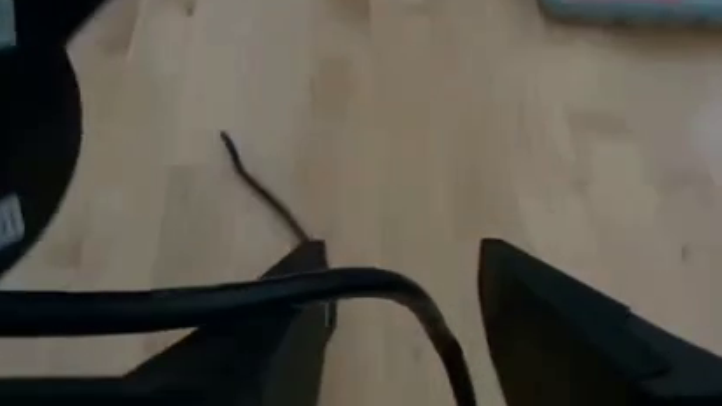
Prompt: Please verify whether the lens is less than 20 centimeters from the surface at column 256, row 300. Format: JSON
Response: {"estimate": true}

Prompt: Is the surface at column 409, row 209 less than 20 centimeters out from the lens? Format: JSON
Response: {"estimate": false}

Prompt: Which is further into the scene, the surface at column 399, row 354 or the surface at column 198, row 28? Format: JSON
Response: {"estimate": "surface at column 198, row 28"}

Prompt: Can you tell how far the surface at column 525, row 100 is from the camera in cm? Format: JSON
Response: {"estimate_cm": 38.1}

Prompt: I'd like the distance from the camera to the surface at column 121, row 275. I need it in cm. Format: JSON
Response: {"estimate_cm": 31.1}

